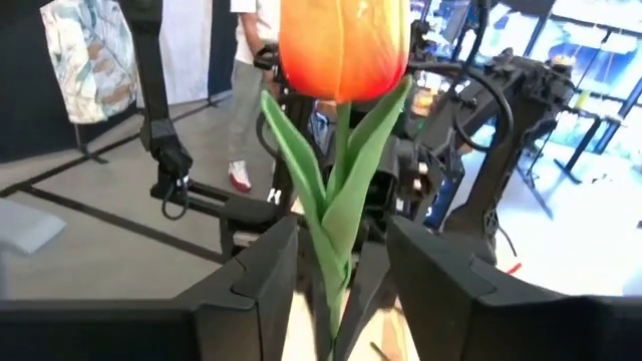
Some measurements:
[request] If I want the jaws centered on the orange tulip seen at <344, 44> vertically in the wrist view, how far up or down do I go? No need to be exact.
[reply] Up 2 inches
